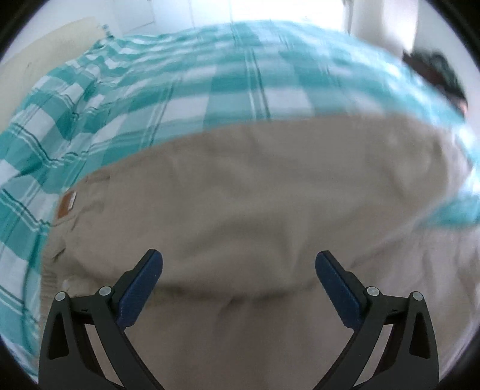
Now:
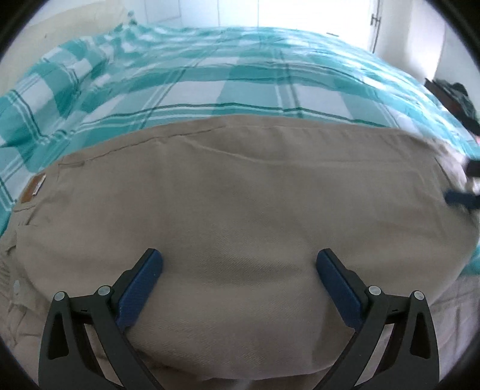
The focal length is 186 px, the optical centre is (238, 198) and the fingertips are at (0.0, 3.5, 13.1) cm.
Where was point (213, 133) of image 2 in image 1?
[207, 146]
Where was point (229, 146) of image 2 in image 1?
[220, 155]
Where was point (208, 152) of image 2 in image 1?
[205, 162]
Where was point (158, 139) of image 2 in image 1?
[167, 152]
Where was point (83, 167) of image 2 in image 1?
[109, 180]
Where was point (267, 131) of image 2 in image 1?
[248, 137]
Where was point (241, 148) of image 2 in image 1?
[229, 155]
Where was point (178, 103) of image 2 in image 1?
[175, 118]
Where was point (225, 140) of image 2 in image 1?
[216, 150]
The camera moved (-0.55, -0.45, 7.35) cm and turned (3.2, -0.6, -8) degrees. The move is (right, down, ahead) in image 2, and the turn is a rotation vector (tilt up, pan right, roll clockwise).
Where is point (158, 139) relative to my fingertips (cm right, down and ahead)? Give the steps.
Match in image 1: (167, 152)
Lens distortion: too large to triangulate
Estimated depth ~ 15.4 cm
Right of the camera ~ -7.4 cm
Down from the camera ~ -5.5 cm
Offset = (right, down, depth) - fingertips = (-7.4, -5.5, 15.4) - (0.0, 3.5, 13.1) = (-7.4, -9.0, 2.3) cm
Is that point where the fingertips would close? no
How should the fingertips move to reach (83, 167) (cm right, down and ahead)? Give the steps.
Match in image 1: (109, 180)
Lens distortion: too large to triangulate
Estimated depth ~ 14.5 cm
Right of the camera ~ -16.6 cm
Down from the camera ~ -3.3 cm
Offset = (right, down, depth) - fingertips = (-16.6, -3.3, 14.5) - (0.0, 3.5, 13.1) = (-16.6, -6.8, 1.4) cm
Is that point where the fingertips would close? no
